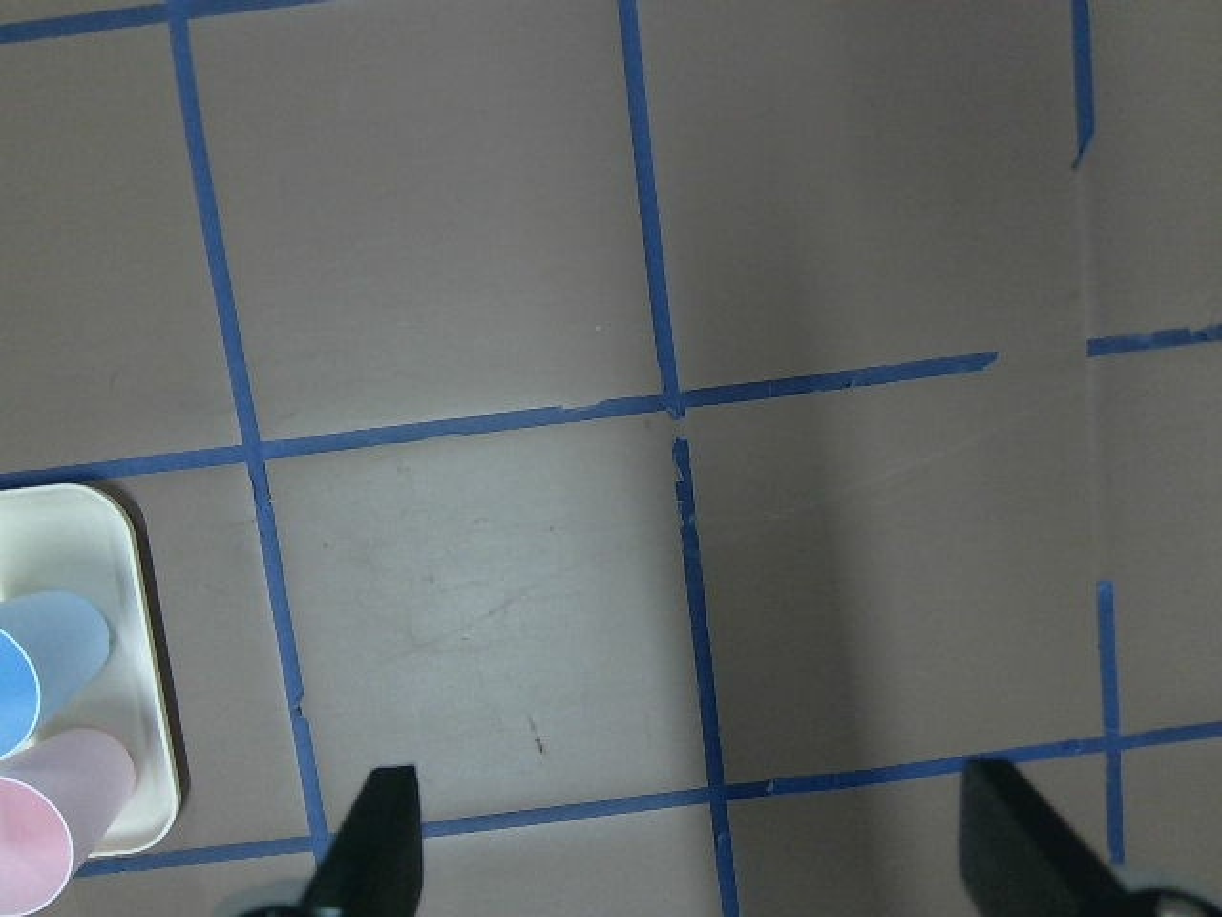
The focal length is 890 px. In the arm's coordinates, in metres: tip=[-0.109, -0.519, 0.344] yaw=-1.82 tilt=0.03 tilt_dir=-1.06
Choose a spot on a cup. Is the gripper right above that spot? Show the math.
Cup: pixel (65, 788)
Spot straight below the gripper: (628, 507)
Offset right in the picture ≈ -0.300 m
Offset up in the picture ≈ -0.135 m
Picture right, in the arm's axes = (cos(yaw), sin(yaw)) = (cos(-1.82), sin(-1.82)) = (-0.247, -0.969)
Picture up, in the arm's axes = (-sin(yaw), cos(yaw)) = (0.969, -0.247)
Move = offset right · picture right + offset up · picture up = -0.300 · (-0.247, -0.969) + (-0.135) · (0.969, -0.247) = (-0.057, 0.324) m
Goal = tip + move = (-0.109, -0.519) + (-0.057, 0.324) = (-0.166, -0.195) m
Distance to move = √((-0.057)² + 0.324²) = 0.329 m
Lined up (within 0.02 m)? 0.329 ≥ 0.02, so no
